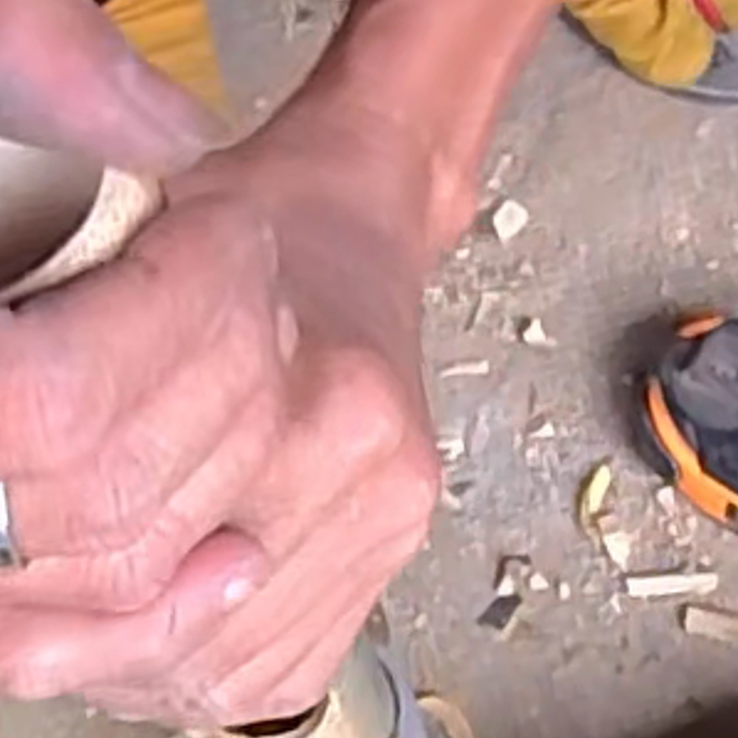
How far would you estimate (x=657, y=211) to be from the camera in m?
0.571

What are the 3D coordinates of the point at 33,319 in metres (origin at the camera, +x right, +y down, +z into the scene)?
(-0.038, -0.006, 0.167)

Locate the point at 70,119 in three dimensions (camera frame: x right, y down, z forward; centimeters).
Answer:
(-3.6, -3.1, 17.6)

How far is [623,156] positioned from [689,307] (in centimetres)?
7.3

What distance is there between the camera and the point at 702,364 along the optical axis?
1.635ft

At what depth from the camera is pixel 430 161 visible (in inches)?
11.56

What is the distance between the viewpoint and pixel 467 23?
0.957 feet

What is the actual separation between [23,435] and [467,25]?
16.0cm

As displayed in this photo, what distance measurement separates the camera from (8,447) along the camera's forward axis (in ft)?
0.550

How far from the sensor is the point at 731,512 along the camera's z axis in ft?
1.586

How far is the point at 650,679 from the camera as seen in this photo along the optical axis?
478 mm

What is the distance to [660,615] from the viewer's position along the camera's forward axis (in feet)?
1.599

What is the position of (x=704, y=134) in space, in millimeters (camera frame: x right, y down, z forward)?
(141, -99, 582)

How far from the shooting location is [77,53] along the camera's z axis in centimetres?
17.6

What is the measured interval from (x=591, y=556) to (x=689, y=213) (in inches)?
6.19

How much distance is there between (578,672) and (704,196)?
0.208 m
